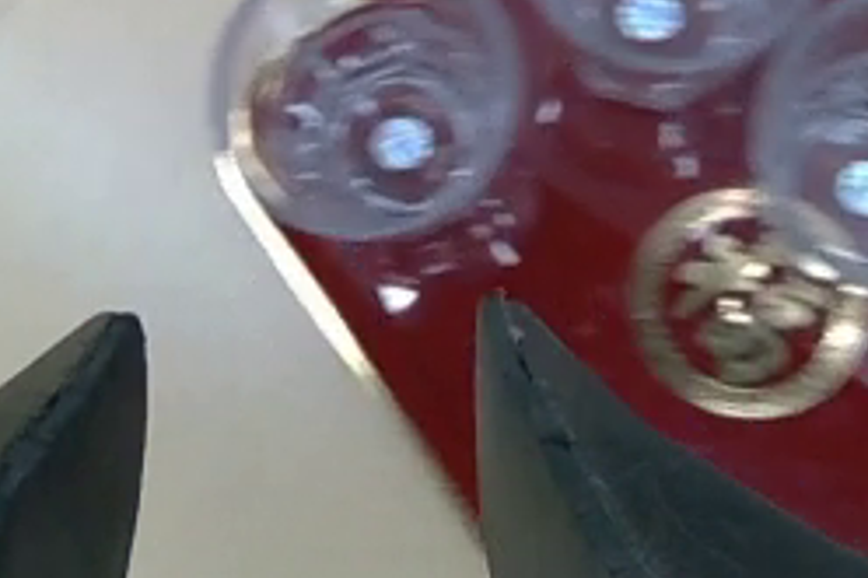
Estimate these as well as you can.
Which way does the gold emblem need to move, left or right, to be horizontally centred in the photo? Left.
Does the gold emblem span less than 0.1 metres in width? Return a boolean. True
